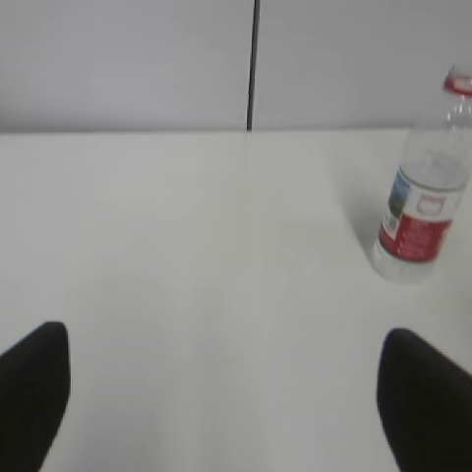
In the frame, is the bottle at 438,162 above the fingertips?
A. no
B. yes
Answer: B. yes
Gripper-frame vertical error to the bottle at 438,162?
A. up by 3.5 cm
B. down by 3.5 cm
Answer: B. down by 3.5 cm
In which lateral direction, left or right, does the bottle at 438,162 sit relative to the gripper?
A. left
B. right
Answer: B. right
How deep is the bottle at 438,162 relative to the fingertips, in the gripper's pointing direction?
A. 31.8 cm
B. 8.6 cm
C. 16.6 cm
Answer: A. 31.8 cm
